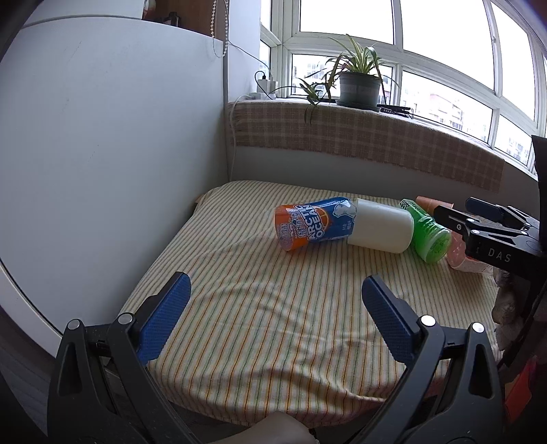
* **the point at (248, 169) depth (from camera):** 613 millimetres.
* **the point at (100, 266) camera range:** 234 millimetres.
* **the point at (365, 362) depth value:** 158 millimetres.
